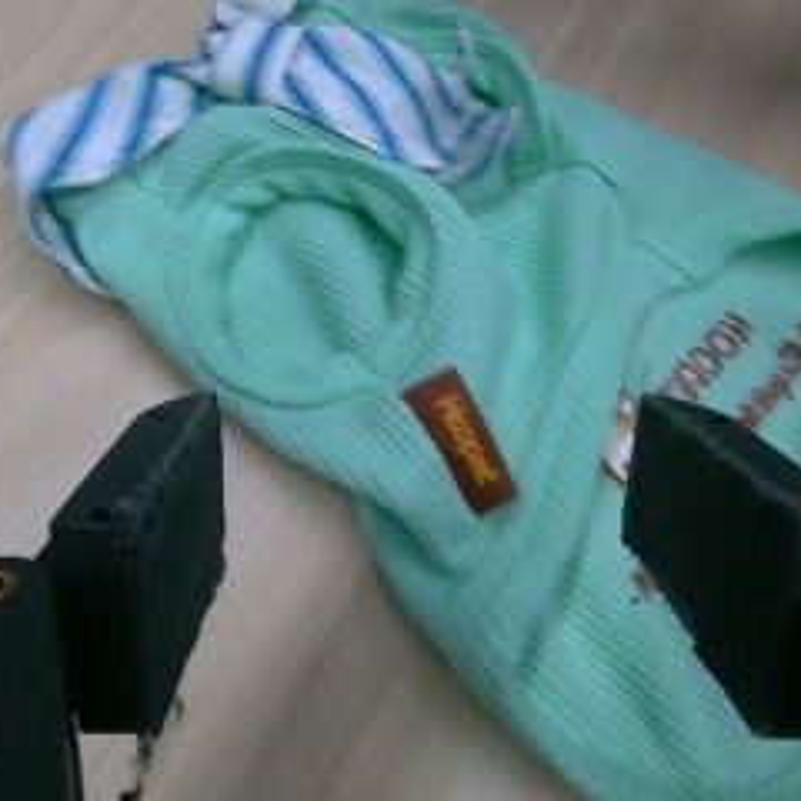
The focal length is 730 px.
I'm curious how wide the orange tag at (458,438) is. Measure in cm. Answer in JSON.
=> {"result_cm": 1.1}
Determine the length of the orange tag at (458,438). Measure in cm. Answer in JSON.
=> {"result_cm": 3.0}
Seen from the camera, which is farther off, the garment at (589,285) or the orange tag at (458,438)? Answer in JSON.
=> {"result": "garment"}
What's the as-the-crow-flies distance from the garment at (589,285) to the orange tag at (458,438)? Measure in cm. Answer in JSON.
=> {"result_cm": 5.7}
